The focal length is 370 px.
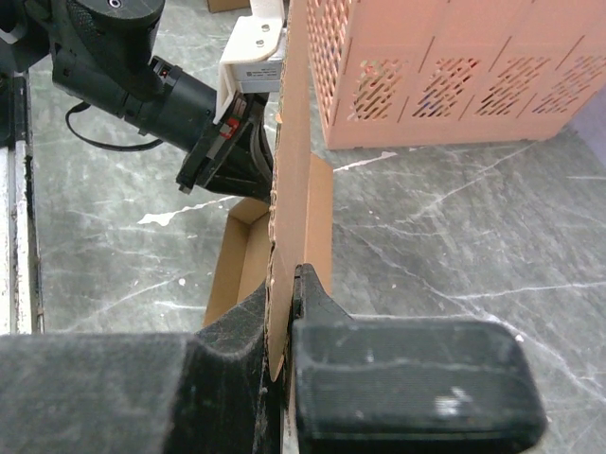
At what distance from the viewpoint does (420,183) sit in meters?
0.472

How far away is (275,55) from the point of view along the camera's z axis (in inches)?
9.04

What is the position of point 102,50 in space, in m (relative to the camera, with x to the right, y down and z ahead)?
(-0.124, -0.104, 0.221)

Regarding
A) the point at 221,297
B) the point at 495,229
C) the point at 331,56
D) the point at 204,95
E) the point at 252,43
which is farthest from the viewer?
the point at 495,229

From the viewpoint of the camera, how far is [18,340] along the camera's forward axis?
0.112ft

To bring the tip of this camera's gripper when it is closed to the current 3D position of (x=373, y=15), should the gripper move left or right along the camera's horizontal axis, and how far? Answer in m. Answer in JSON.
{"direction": "right", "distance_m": 0.059}

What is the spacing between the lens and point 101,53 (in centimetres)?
22.4

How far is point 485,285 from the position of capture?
16.39 inches

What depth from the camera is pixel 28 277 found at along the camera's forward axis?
37.7 cm

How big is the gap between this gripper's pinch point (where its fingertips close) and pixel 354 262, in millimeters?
272

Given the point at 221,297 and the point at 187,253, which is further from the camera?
the point at 187,253

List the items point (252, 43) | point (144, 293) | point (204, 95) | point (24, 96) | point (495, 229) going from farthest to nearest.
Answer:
point (24, 96) → point (495, 229) → point (144, 293) → point (204, 95) → point (252, 43)

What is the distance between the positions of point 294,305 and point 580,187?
0.539 metres

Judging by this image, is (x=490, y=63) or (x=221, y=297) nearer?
(x=221, y=297)

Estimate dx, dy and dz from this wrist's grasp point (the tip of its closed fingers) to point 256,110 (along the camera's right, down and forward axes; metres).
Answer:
(-0.037, -0.102, 0.128)

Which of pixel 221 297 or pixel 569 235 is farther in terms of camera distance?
pixel 569 235

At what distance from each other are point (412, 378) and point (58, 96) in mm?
600

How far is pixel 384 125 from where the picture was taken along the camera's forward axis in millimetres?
460

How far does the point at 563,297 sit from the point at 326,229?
299mm

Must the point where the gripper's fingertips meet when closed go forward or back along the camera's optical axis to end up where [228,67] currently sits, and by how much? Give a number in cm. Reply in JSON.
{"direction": "forward", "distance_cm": 8.5}

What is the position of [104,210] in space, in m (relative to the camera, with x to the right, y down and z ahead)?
(-0.232, -0.016, 0.418)

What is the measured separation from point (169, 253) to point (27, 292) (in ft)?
0.459

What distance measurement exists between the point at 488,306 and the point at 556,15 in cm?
29.3

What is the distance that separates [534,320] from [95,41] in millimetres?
466

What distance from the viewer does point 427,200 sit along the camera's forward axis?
1.514 ft

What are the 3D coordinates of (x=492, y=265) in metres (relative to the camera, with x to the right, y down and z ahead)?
(0.211, 0.047, 0.429)

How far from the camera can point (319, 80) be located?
19.74 inches
